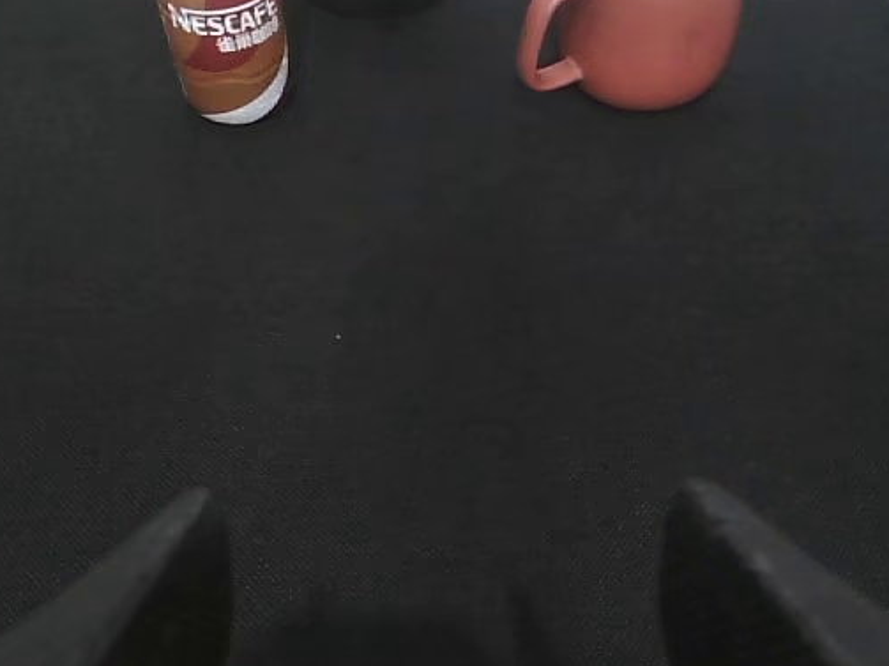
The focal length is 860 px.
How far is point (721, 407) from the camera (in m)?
0.297
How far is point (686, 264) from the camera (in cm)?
33.5
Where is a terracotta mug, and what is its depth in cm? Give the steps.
Pixel: (633, 37)
Edges: (520, 45), (732, 45)
Size in the image = 732 - 520 = 212 px
True size ≈ 9.4 cm
Distance from the camera = focal length * true size / size in the image = 860 * 9.4 / 212 = 38.1 cm
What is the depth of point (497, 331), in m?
0.317
